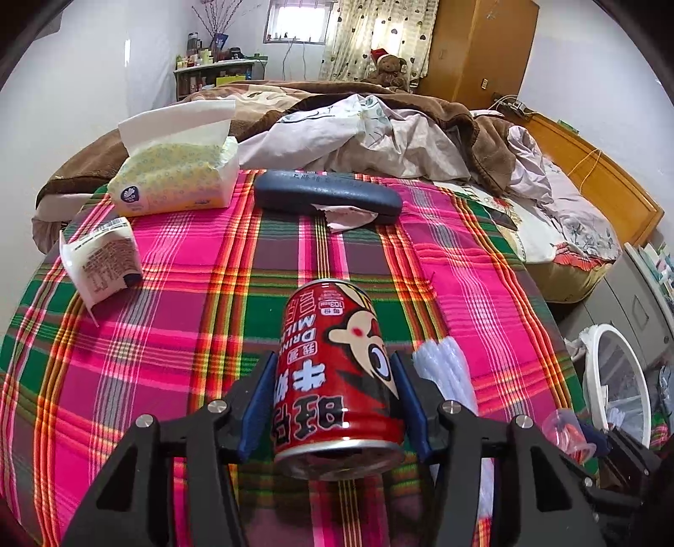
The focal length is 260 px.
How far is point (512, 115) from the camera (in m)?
1.141
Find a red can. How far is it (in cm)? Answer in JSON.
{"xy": [337, 370], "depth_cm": 8.8}
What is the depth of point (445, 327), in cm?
18.1
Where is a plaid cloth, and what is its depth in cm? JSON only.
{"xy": [177, 337], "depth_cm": 14.5}
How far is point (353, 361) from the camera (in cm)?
9.2
